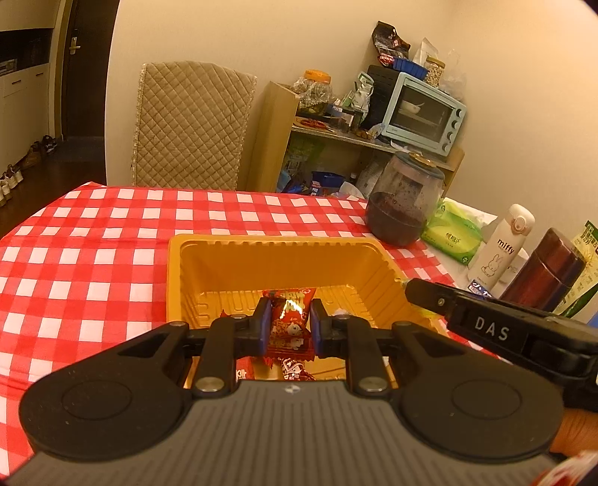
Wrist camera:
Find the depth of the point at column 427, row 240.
about 22.4 inches

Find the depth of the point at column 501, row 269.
about 16.9 inches

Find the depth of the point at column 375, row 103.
about 43.2 inches

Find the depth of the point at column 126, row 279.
about 11.5 inches

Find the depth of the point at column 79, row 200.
about 15.0 inches

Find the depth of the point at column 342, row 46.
about 42.6 inches

